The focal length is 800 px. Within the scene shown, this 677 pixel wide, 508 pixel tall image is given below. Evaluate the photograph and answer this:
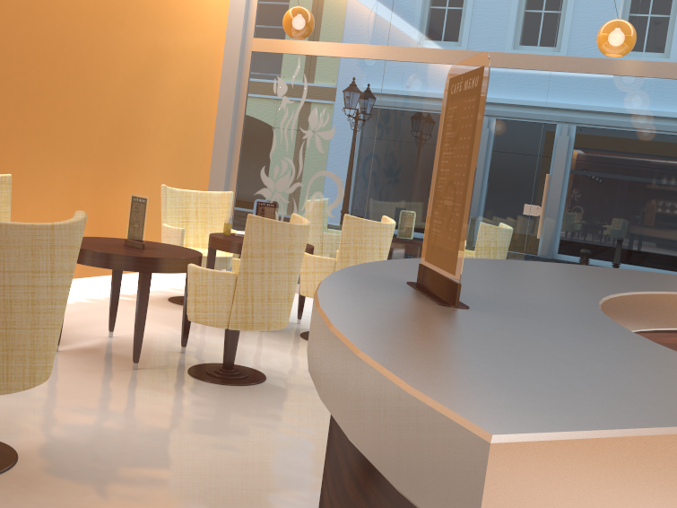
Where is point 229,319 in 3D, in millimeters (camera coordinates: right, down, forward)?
(-620, 373, 4508)

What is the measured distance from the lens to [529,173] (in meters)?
7.47

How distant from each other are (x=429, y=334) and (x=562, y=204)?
6658mm

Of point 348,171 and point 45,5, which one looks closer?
point 45,5

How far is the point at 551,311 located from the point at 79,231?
7.08 feet

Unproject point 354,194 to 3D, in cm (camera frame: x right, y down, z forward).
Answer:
(17, -61, 816)

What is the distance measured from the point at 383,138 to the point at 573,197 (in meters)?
1.96

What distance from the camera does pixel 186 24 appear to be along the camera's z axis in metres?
7.89

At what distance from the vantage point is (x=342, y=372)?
3.00 feet

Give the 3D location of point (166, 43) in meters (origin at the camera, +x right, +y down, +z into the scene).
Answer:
(-1.66, -2.03, 7.65)

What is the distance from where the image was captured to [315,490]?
3.28 meters

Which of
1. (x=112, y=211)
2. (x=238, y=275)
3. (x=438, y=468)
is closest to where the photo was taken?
(x=438, y=468)

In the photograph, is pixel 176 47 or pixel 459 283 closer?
pixel 459 283

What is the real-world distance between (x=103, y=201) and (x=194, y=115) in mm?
1585

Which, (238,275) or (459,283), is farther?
(238,275)

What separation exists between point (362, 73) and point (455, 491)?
25.2ft

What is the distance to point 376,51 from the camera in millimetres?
7993

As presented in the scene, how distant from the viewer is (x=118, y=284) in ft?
17.7

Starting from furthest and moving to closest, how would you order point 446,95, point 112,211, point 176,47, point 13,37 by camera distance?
1. point 176,47
2. point 112,211
3. point 13,37
4. point 446,95

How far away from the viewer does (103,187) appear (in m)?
7.14

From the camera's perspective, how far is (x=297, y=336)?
20.6 ft

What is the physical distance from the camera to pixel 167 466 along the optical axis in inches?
131

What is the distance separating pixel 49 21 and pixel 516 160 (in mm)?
4268
